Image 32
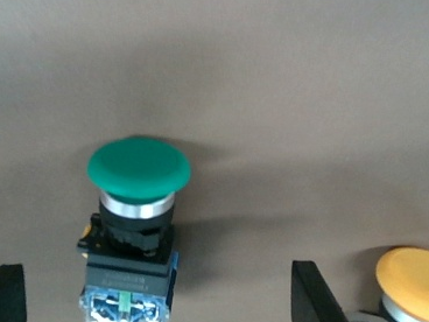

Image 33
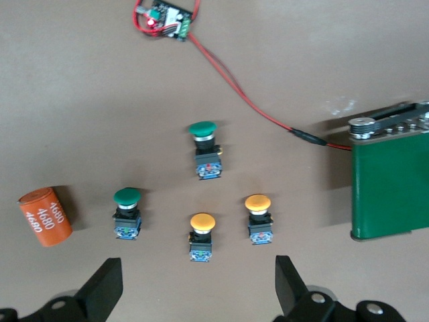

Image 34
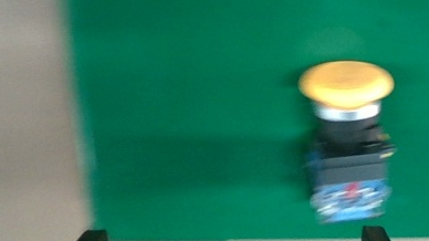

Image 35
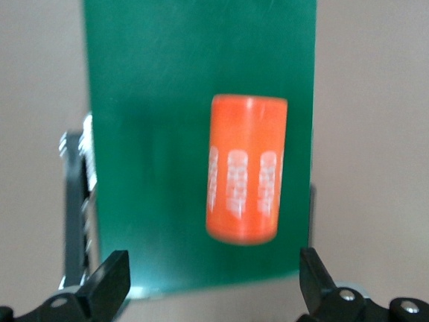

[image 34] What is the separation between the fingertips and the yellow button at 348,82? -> It's 0.088 m.
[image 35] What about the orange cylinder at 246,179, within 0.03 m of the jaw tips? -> no
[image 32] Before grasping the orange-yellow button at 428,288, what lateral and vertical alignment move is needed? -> Jog 0.102 m to the right and 0.010 m down.
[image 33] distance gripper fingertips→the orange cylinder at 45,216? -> 0.321 m, roughly.
